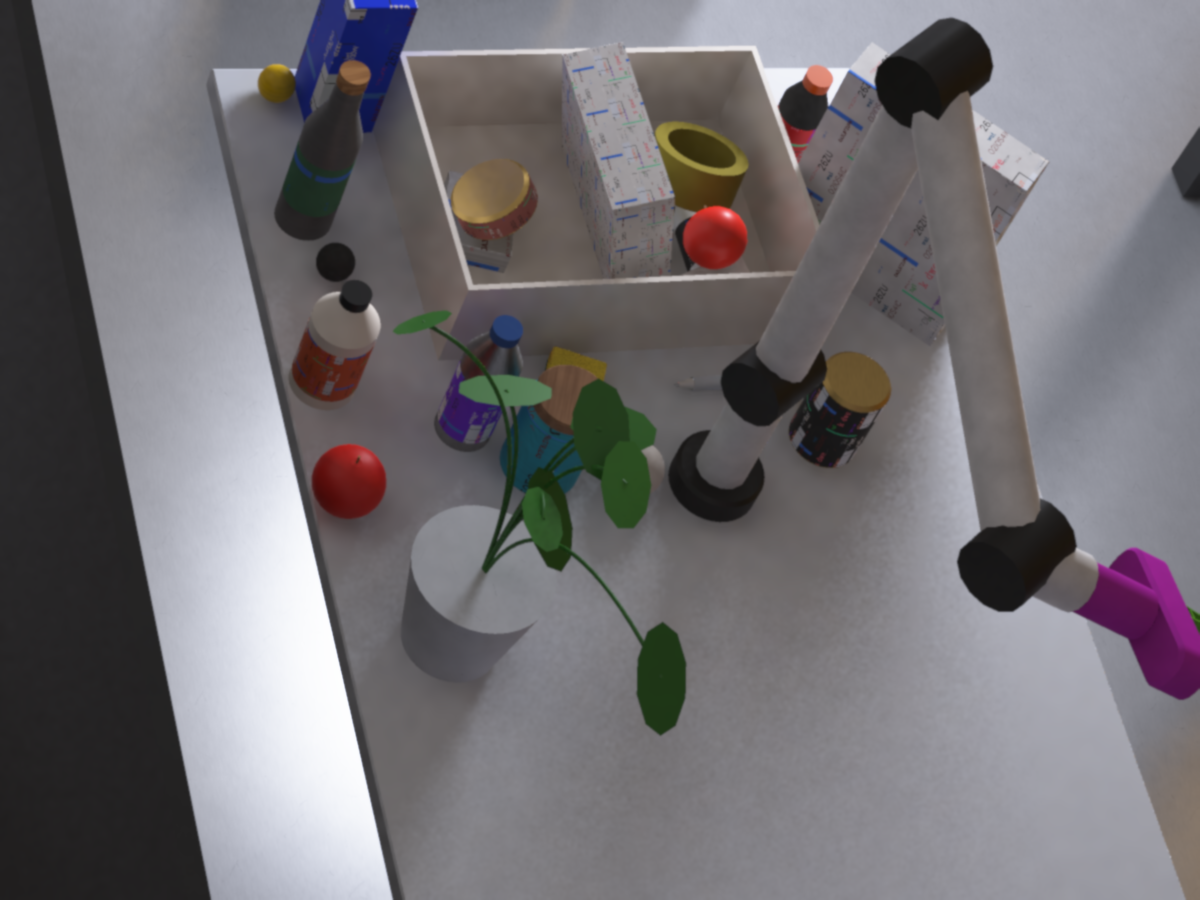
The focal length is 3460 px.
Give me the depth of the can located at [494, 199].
3.49 metres, roughly.
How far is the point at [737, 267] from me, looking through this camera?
Estimated at 3.55 metres.
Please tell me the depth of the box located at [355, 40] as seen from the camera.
Roughly 3.47 metres from the viewpoint.
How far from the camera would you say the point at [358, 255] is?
Looks like 3.51 metres.
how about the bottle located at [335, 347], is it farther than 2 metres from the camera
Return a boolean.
true
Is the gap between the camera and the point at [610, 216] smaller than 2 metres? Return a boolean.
false
